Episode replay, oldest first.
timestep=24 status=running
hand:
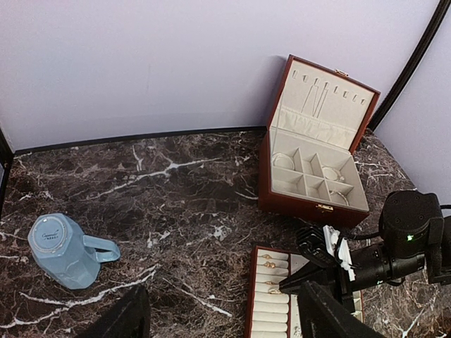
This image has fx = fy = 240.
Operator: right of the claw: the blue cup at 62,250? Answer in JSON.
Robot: {"answer": false}
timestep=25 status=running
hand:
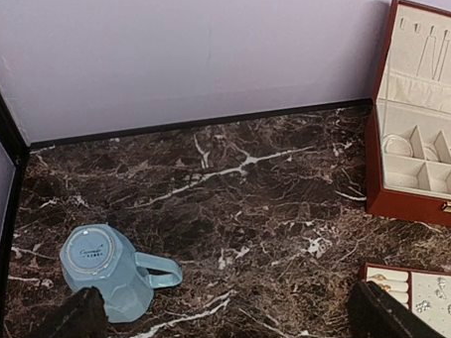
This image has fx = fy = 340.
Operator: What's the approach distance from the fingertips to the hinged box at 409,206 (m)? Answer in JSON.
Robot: {"answer_m": 0.257}
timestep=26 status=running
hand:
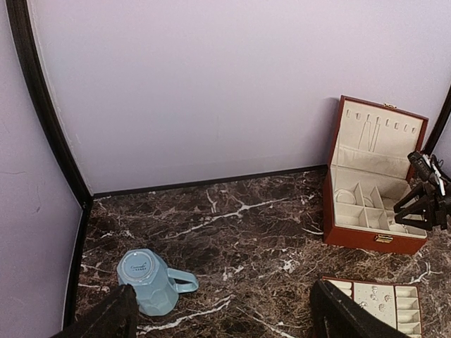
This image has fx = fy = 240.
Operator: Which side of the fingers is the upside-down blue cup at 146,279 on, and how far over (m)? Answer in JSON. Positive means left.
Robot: {"left_m": 0.098}
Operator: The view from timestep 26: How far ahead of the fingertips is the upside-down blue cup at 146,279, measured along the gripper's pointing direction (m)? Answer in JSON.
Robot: {"answer_m": 0.138}
